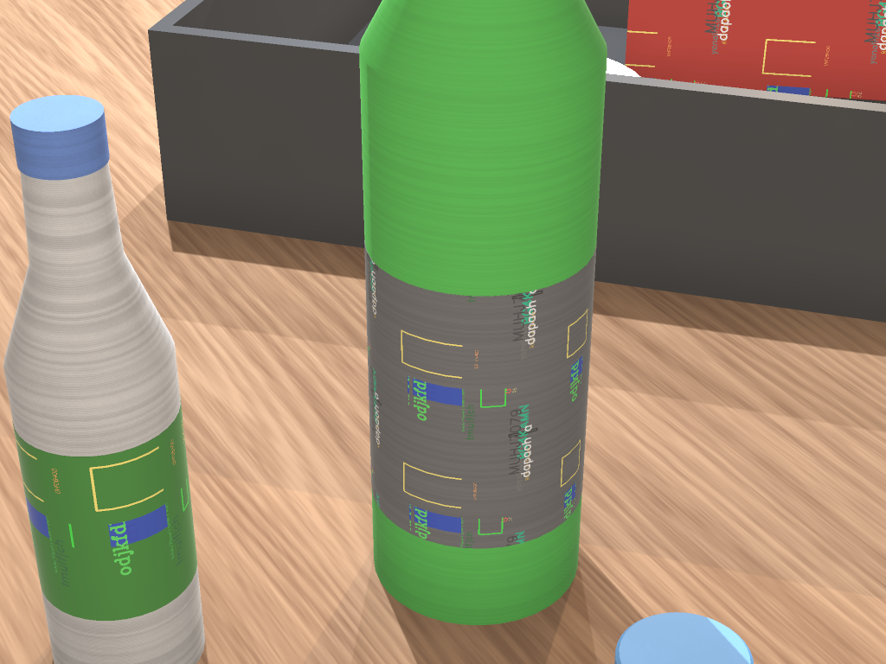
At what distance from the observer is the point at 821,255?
843mm

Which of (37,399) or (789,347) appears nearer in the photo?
(37,399)

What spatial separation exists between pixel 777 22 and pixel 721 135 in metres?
0.294

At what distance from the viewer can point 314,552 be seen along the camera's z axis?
68.6 centimetres

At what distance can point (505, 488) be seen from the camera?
2.008 ft

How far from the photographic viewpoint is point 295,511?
28.00 inches

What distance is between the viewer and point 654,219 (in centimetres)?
86.0

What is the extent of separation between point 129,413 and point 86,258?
0.057 metres

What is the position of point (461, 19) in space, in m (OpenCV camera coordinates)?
(0.006, -0.104, 0.525)

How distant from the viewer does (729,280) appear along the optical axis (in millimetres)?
866

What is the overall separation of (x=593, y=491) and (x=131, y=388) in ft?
0.842

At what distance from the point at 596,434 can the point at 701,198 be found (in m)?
0.160

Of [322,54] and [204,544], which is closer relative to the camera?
[204,544]

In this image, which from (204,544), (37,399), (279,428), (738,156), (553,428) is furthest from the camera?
(738,156)

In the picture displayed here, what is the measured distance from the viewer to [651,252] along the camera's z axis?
0.871 metres

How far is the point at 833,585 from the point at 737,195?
24.8cm

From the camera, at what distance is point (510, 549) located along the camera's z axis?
0.629 m

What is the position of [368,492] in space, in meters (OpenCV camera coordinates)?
(-0.034, 0.073, 0.723)

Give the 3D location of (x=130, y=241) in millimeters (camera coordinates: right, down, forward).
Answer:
(-183, -53, 930)

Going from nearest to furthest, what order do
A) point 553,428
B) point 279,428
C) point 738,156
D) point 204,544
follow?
1. point 553,428
2. point 204,544
3. point 279,428
4. point 738,156

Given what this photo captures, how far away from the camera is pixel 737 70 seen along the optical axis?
1.107 metres

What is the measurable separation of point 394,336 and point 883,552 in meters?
0.248
